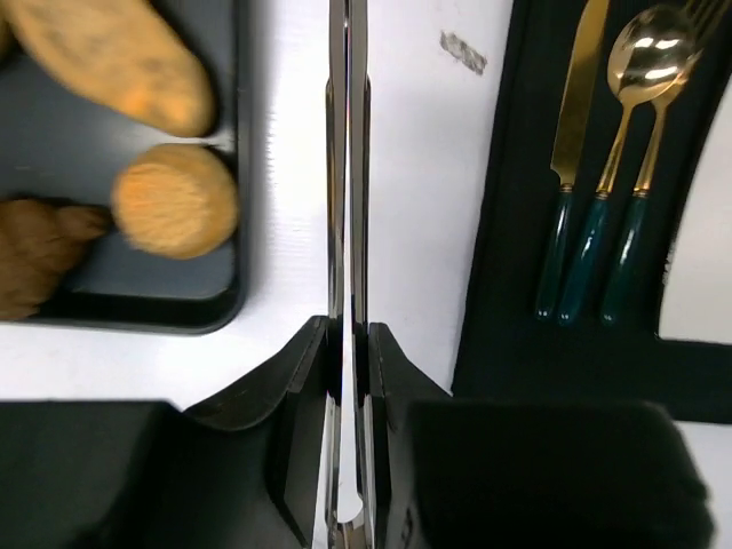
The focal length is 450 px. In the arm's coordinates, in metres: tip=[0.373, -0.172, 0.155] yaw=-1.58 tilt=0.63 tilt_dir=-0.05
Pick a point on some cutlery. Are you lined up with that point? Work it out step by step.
Cutlery: pixel (590, 29)
Where the gripper would land if lowered straight down: (350, 252)
Error right in the image ≈ 0.132 m
Error up in the image ≈ 0.127 m
Image right, in the arm's axes = (cos(yaw), sin(yaw)) = (cos(-1.58), sin(-1.58)) = (-0.009, -1.000)
Image up, in the arm's axes = (-sin(yaw), cos(yaw)) = (1.000, -0.009)
Move = error right * image right + error up * image up = 0.132 * (-0.009, -1.000) + 0.127 * (1.000, -0.009) = (0.126, -0.133) m
New position = tip + move = (0.373, -0.172) + (0.126, -0.133) = (0.499, -0.305) m
Length of the move = sqrt(0.126^2 + (-0.133)^2) = 0.183 m
Lined up (within 0.02 m)? 0.183 >= 0.02, so no
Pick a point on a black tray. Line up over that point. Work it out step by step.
Black tray: pixel (64, 149)
Where the gripper would land if lowered straight down: (350, 252)
Error right in the image ≈ -0.172 m
Error up in the image ≈ 0.061 m
Image right, in the arm's axes = (cos(yaw), sin(yaw)) = (cos(-1.58), sin(-1.58)) = (-0.009, -1.000)
Image up, in the arm's axes = (-sin(yaw), cos(yaw)) = (1.000, -0.009)
Move = error right * image right + error up * image up = -0.172 * (-0.009, -1.000) + 0.061 * (1.000, -0.009) = (0.063, 0.171) m
New position = tip + move = (0.373, -0.172) + (0.063, 0.171) = (0.436, -0.001) m
Length of the move = sqrt(0.063^2 + 0.171^2) = 0.182 m
Lined up before the move (within 0.02 m)? 0.182 >= 0.02, so no
